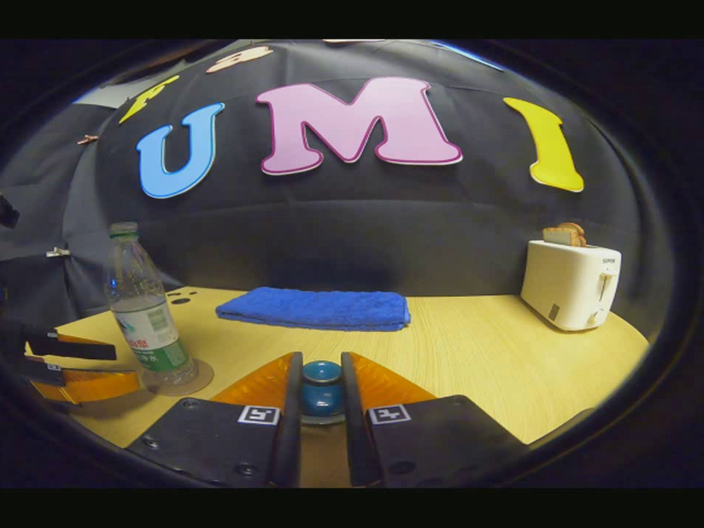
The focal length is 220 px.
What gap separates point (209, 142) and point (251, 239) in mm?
309

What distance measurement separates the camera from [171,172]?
1.250 ft

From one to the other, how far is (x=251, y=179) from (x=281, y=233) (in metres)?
0.151

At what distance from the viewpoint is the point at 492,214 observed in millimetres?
364

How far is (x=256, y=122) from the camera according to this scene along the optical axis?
334 millimetres

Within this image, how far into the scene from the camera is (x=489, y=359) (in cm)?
20.5

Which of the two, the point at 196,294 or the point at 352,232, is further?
the point at 196,294

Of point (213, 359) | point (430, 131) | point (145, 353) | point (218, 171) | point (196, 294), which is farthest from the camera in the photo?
point (196, 294)

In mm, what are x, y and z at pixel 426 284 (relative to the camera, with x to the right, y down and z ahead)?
(160, 47, 452)

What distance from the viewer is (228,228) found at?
1.475 feet

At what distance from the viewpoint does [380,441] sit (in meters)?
0.045

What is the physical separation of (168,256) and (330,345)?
558mm

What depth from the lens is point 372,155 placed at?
0.357 m

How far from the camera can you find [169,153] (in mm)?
356

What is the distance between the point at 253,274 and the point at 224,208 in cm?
19.6

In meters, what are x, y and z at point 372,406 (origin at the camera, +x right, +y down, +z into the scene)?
(0.012, 0.067, 0.074)

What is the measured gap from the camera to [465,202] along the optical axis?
1.207 feet

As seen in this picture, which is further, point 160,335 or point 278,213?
point 278,213

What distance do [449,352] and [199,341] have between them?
1.201ft

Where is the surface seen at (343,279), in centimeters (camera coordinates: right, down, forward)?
(-1.8, 3.8, 47.1)

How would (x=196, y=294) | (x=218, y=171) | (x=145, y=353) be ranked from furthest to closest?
1. (x=196, y=294)
2. (x=218, y=171)
3. (x=145, y=353)

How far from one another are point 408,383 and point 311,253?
387 mm
